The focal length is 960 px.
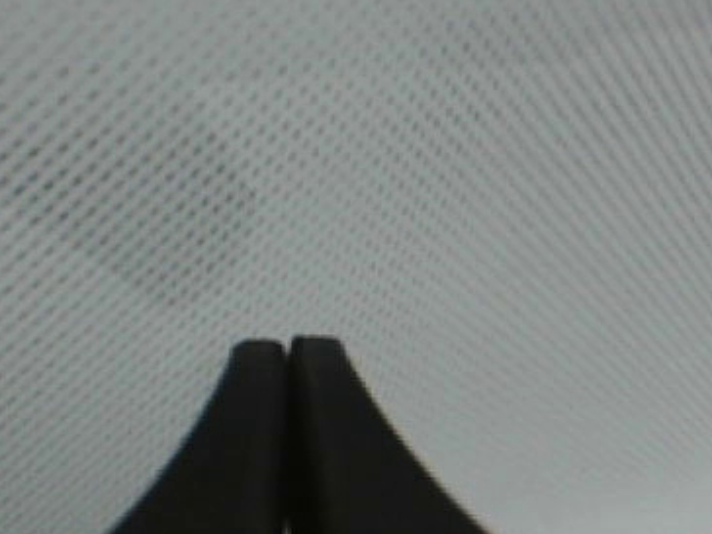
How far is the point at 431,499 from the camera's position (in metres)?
0.085

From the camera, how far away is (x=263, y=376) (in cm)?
10.6

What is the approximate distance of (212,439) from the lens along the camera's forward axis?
0.306 feet

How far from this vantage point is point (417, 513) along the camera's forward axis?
0.271 ft

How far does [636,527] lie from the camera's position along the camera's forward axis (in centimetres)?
31.2

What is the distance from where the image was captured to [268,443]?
0.306ft

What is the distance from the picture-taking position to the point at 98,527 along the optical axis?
0.620ft

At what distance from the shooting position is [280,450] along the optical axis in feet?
0.316
